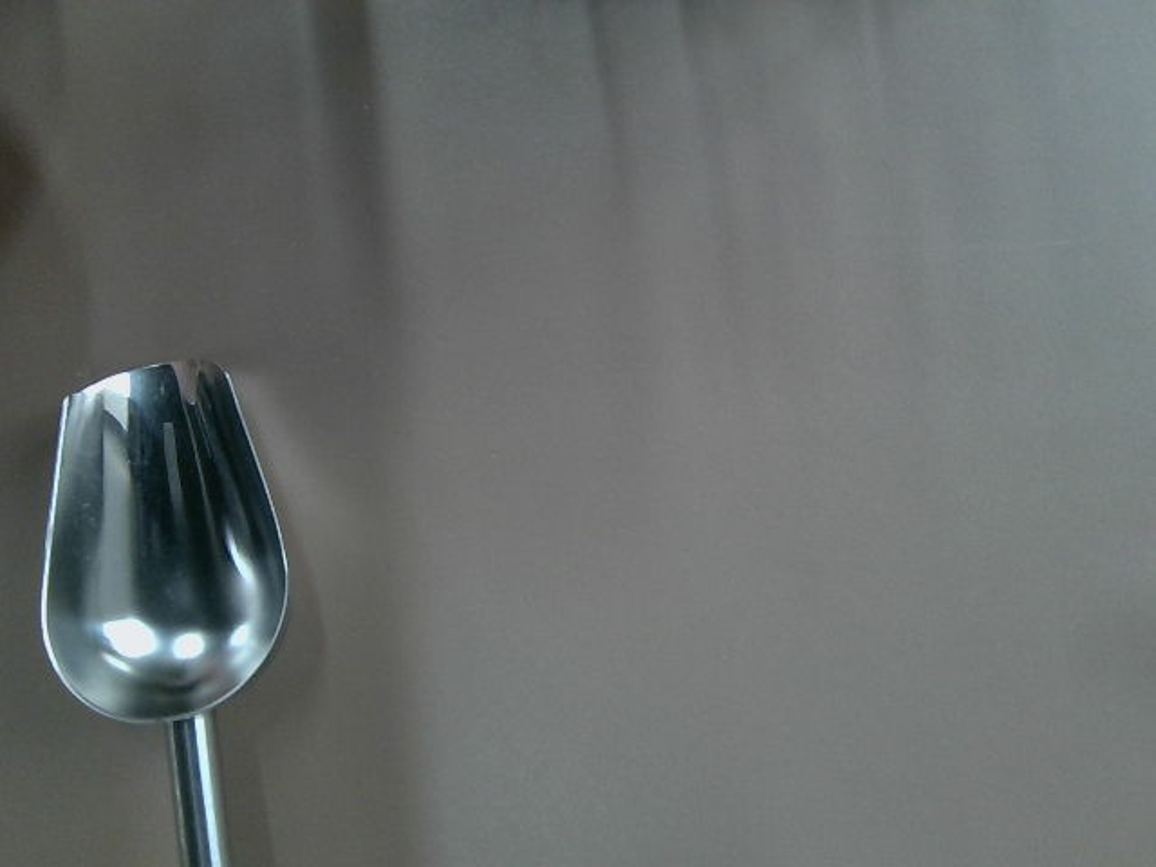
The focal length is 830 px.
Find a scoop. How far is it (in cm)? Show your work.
Location: (167, 578)
Edge pixels: (42, 614), (284, 614)
Size in the image = 284 − 42 = 242 px
Physical size ≈ 9.6 cm
Depth = focal length × physical size ÷ size in the image = 830 × 9.6 ÷ 242 = 32.9 cm
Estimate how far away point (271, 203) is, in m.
0.372
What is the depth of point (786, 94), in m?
0.380
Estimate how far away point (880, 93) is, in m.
0.382
